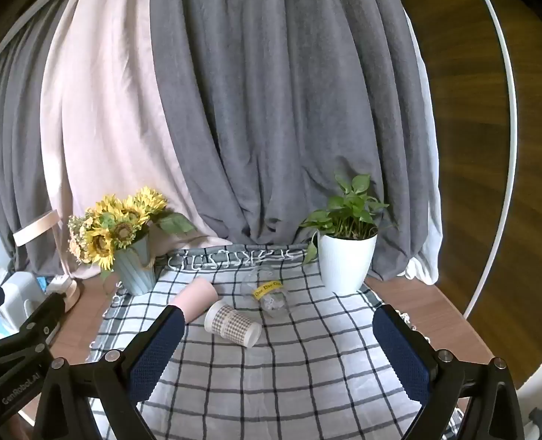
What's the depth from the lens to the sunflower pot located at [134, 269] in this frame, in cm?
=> approx. 51cm
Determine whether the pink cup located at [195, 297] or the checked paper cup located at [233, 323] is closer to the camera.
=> the checked paper cup
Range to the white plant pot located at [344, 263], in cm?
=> approx. 48cm
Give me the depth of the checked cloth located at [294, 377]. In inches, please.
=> approx. 13in
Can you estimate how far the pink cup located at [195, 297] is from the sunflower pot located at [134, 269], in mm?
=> approx. 202mm
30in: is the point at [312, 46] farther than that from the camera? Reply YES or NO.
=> NO
